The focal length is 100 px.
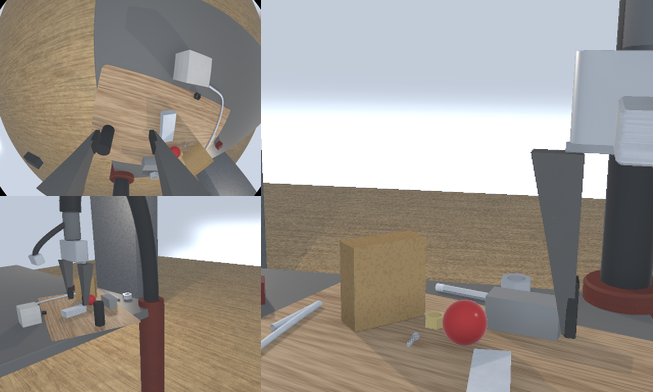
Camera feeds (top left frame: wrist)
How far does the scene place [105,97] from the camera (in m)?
0.20

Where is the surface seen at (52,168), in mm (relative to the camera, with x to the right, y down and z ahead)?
(-1818, 1647, 1347)

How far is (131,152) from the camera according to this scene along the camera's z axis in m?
0.24

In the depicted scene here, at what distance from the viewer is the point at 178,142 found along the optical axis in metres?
0.24

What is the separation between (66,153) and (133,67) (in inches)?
65.70

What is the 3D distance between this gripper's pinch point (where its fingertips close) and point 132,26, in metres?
0.20

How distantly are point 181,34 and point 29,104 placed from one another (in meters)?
1.79

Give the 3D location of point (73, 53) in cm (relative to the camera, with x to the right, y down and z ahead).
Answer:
(-54.6, -42.1, 75.8)

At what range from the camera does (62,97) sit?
878 millimetres

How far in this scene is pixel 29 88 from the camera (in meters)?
0.83

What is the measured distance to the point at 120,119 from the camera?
211 millimetres

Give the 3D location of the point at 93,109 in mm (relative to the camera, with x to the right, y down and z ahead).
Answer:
(-368, 115, 916)

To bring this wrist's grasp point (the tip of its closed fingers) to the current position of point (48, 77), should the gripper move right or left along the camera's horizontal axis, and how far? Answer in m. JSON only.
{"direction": "left", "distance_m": 0.896}

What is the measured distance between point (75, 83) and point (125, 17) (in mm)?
864

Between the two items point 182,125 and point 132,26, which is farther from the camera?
point 182,125

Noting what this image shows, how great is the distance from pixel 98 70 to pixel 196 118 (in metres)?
0.26

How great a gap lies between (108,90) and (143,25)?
14.9 cm

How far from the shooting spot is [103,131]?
0.19m

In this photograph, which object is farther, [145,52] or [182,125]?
[182,125]

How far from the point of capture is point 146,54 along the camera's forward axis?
175mm

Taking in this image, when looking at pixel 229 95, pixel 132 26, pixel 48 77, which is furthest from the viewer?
pixel 48 77

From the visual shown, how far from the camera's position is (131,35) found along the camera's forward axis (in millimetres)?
163

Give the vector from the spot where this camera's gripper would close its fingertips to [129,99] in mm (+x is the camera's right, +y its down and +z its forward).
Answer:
(6, -52, 59)

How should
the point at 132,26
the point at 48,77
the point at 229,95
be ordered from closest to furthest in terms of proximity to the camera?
1. the point at 132,26
2. the point at 229,95
3. the point at 48,77

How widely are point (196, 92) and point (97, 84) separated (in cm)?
22.2

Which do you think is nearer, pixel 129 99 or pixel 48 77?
pixel 129 99
